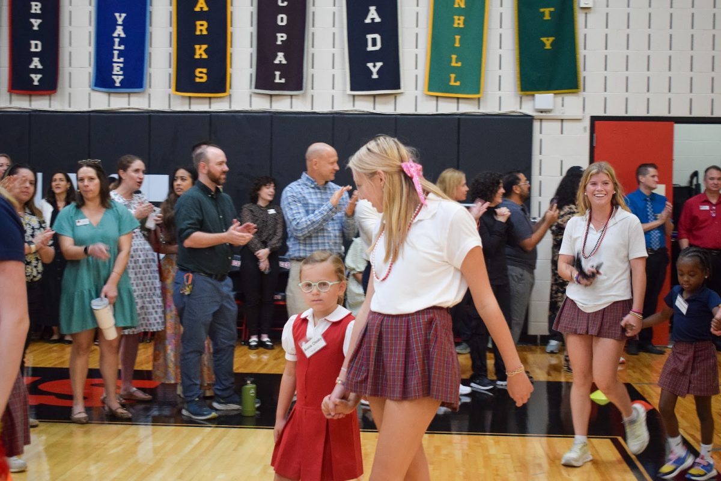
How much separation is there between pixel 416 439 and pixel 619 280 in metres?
2.07

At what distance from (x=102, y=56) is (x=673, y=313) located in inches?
264

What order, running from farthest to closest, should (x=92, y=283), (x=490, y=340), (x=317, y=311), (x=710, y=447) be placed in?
(x=490, y=340) > (x=92, y=283) > (x=710, y=447) > (x=317, y=311)

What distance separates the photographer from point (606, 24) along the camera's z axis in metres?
8.09

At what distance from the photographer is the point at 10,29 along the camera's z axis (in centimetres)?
845

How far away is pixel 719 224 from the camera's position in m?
7.41

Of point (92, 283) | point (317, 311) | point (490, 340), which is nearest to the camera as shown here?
point (317, 311)

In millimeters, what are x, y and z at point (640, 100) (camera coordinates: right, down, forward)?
(2961, -1485, 8117)

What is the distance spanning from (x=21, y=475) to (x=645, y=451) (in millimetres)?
3365

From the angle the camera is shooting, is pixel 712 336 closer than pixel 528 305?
Yes

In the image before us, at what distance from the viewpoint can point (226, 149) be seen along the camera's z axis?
826cm

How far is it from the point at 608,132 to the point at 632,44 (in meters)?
0.96

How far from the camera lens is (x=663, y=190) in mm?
7969

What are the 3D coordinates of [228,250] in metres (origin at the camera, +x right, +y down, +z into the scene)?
(-0.86, 0.06, 4.95)

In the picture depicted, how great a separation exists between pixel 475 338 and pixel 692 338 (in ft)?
6.69

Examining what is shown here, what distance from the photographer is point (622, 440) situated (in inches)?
180

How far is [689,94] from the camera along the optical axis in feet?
26.6

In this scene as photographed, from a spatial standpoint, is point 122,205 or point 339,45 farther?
point 339,45

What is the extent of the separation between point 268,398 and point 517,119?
4.22 metres

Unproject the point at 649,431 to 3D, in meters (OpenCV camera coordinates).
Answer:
(1.79, 1.19, 4.77)

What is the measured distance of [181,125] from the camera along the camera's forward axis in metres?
8.30

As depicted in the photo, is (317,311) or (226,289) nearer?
(317,311)

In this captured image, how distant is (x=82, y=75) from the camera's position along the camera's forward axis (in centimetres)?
851
